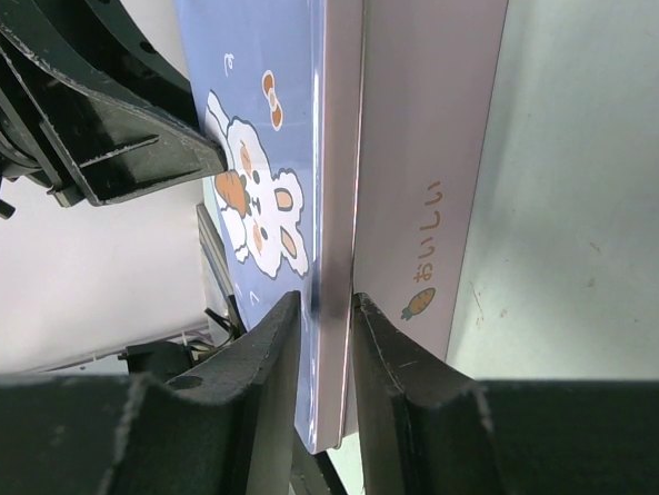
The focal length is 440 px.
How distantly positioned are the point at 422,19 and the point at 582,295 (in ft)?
0.302

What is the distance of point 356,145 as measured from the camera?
0.412ft

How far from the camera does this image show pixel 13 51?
0.204 metres

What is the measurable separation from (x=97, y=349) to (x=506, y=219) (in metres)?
0.831

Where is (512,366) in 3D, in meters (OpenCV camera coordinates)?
(0.068, 0.044, 0.160)

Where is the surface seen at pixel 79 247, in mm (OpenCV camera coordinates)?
(-388, 0, 668)

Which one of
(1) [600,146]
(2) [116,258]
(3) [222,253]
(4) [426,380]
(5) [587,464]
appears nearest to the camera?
(5) [587,464]

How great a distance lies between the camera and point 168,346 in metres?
0.496

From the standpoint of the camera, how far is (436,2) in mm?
118

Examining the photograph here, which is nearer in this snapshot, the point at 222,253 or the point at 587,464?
the point at 587,464

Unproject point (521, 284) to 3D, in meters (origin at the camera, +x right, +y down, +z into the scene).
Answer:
(0.066, 0.013, 0.149)

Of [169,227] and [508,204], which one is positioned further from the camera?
[169,227]

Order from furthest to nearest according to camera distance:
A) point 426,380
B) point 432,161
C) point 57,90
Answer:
point 57,90 > point 432,161 > point 426,380

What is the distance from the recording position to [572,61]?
0.390ft

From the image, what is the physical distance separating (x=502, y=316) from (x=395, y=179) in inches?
2.67

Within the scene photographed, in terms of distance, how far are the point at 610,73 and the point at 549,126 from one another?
0.069 feet

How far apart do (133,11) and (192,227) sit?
0.334 m

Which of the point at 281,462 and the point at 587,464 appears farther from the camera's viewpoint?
the point at 281,462

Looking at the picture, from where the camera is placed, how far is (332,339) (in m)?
0.155

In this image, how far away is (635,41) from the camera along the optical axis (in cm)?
10.4

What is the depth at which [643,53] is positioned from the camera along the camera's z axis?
103 mm

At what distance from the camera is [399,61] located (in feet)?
0.393

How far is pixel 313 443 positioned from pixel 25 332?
0.713 metres
